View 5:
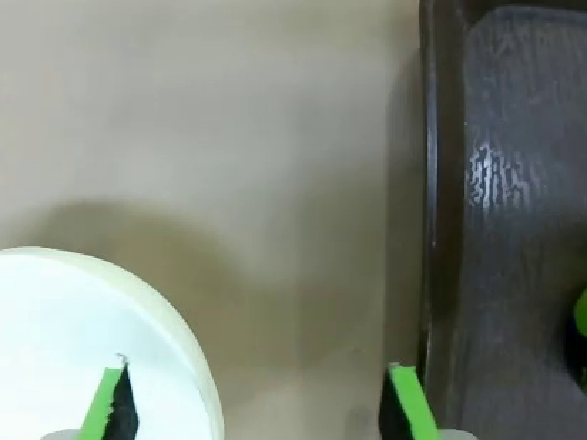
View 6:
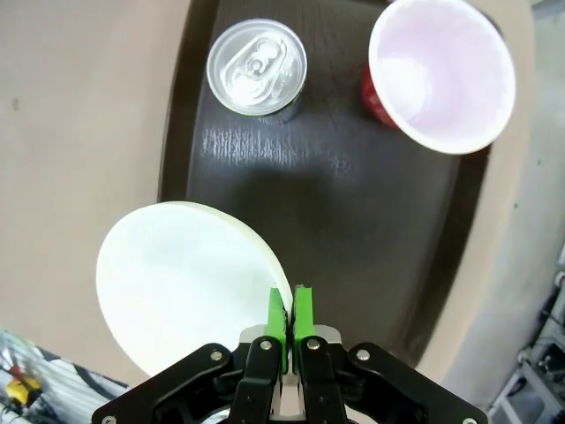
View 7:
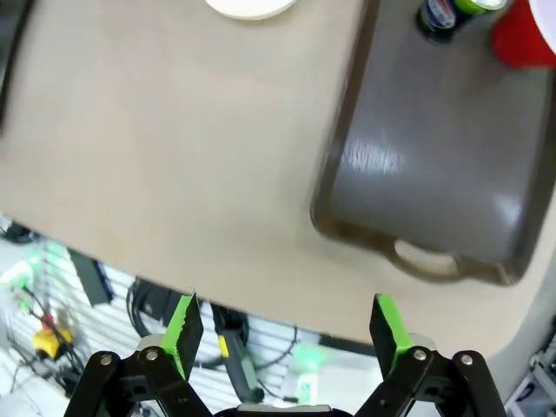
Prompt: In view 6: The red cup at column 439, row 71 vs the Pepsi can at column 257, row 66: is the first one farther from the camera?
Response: yes

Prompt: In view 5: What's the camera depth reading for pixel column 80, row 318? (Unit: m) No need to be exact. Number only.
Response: 0.13

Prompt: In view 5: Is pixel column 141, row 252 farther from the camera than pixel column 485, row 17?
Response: yes

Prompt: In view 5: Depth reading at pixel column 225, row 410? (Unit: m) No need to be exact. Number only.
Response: 0.19

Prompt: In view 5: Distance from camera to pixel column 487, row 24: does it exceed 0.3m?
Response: no

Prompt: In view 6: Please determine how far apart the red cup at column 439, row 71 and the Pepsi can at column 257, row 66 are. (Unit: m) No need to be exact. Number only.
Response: 0.15

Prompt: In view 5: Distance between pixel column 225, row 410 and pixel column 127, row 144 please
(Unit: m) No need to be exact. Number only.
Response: 0.11

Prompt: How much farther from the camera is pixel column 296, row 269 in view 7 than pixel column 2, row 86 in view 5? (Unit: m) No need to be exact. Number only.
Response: 0.19

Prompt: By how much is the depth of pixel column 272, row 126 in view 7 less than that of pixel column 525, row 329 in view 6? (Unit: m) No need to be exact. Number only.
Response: 1.08

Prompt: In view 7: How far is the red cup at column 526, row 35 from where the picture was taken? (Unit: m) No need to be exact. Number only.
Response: 0.20

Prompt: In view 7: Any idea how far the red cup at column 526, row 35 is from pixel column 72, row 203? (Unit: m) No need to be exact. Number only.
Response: 0.57

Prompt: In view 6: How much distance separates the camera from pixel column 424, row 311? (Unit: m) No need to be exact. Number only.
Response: 0.31

